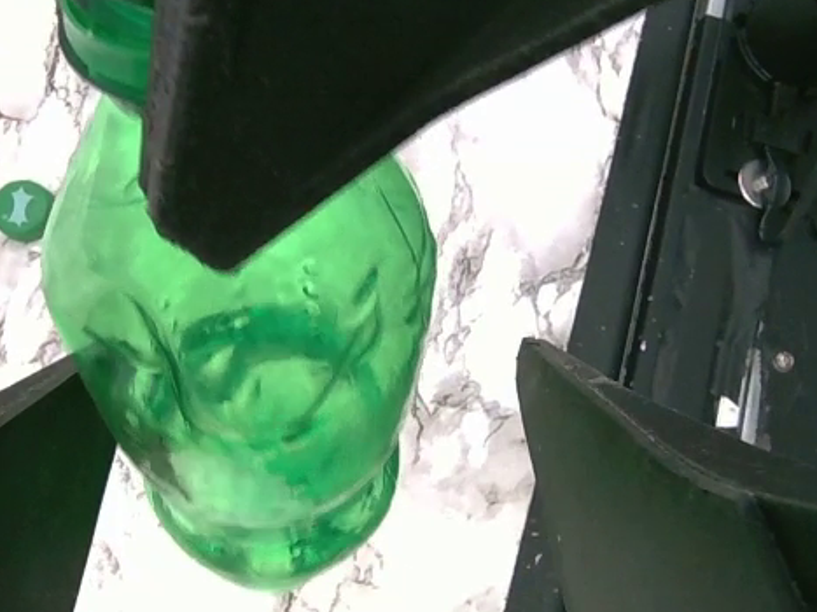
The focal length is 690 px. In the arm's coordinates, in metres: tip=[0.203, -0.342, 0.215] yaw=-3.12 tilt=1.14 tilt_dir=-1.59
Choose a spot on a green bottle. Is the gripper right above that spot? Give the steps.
Green bottle: pixel (242, 436)
Where the gripper would land: (321, 355)
Error right in the picture ≈ -0.013 m
Error up in the picture ≈ -0.018 m
Picture right, in the arm's axes = (cos(yaw), sin(yaw)) = (cos(-3.12), sin(-3.12)) = (-1.000, -0.022)
Picture up, in the arm's axes = (-sin(yaw), cos(yaw)) = (0.022, -1.000)
Move = error right * picture right + error up * picture up = -0.013 * (-1.000, -0.022) + (-0.018) * (0.022, -1.000) = (0.013, 0.018) m
New position = tip + move = (0.203, -0.342) + (0.013, 0.018) = (0.216, -0.324) m
Length of the move = sqrt(0.013^2 + 0.018^2) = 0.022 m
Lined up (within 0.02 m)? 0.022 >= 0.02, so no
